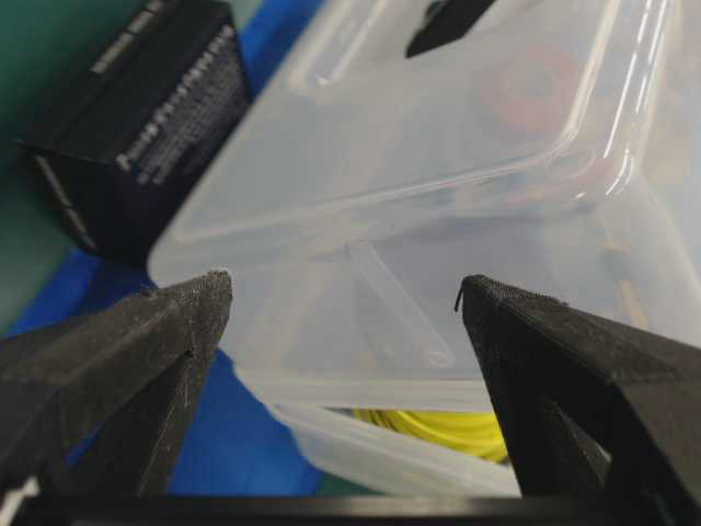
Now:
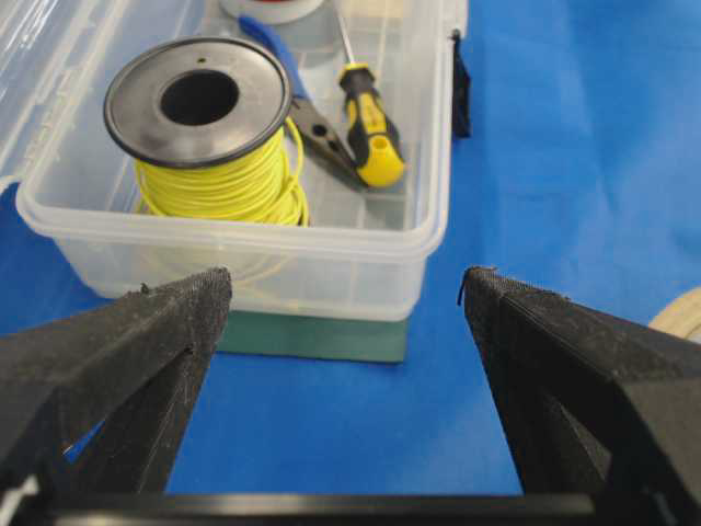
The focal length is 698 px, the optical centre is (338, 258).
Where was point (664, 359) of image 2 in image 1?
on the gripper
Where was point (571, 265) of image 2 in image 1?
out of view
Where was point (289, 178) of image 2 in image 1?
hidden
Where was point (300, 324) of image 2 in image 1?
out of view
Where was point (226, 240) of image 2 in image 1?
[471, 477]
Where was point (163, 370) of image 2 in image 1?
on the gripper
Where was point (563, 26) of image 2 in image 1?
out of view
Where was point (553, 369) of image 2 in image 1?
on the gripper
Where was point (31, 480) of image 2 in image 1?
on the gripper
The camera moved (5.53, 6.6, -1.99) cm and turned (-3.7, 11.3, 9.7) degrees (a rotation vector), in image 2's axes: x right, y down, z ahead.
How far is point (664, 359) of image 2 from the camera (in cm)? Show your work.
Same point in image 1: it moves with the camera, so can't triangulate
Depth ≈ 9.8 cm
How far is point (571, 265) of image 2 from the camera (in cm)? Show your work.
Same point in image 1: out of view, so can't triangulate
Depth ≈ 35.6 cm
